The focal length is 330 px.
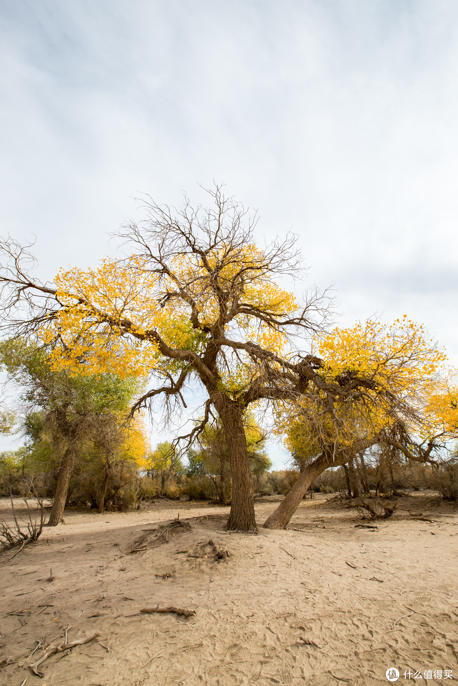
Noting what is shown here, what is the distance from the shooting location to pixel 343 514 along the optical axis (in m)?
13.8

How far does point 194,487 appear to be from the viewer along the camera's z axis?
82.5 feet

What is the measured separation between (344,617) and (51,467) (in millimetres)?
17876

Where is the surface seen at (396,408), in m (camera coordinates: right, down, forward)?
(3.24, 1.26, 6.32)

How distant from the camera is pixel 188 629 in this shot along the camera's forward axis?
3.43 metres

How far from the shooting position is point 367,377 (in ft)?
21.6

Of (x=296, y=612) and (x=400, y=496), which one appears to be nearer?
(x=296, y=612)

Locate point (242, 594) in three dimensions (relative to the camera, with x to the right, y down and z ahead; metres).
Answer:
(0.17, 3.27, 4.22)

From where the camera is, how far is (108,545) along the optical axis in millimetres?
6902

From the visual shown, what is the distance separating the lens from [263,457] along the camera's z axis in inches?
989

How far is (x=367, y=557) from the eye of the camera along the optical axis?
243 inches

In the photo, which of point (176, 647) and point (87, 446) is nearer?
point (176, 647)

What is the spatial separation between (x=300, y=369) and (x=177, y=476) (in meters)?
24.2

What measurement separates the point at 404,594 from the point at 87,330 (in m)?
6.53

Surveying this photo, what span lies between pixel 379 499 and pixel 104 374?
1328 cm

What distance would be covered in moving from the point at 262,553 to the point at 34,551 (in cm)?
488

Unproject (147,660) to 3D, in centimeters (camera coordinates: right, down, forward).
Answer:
(-74, 290, 297)

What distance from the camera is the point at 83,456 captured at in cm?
1720

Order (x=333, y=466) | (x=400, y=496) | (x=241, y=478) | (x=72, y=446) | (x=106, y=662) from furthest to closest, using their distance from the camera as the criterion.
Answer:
1. (x=400, y=496)
2. (x=72, y=446)
3. (x=333, y=466)
4. (x=241, y=478)
5. (x=106, y=662)

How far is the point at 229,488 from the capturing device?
73.3 ft

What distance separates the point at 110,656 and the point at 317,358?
20.6ft

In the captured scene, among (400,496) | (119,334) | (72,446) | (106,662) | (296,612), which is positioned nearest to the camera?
(106,662)

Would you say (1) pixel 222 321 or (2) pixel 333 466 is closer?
(1) pixel 222 321
